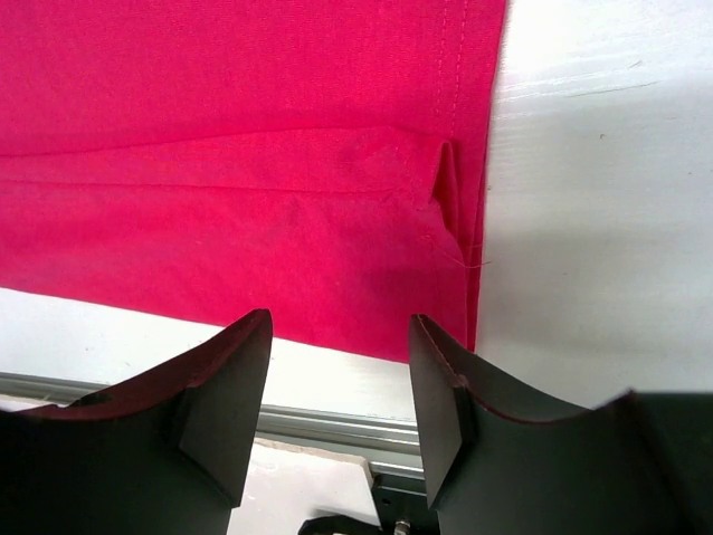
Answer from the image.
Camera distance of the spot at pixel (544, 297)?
18.3 centimetres.
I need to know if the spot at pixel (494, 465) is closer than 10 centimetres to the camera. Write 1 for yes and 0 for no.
1
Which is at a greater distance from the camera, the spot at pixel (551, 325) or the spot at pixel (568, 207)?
The spot at pixel (551, 325).
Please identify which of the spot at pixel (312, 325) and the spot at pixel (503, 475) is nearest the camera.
The spot at pixel (503, 475).
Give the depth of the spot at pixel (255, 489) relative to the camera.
34.7 centimetres.
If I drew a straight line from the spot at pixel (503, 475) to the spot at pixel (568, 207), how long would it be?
12.8 centimetres.
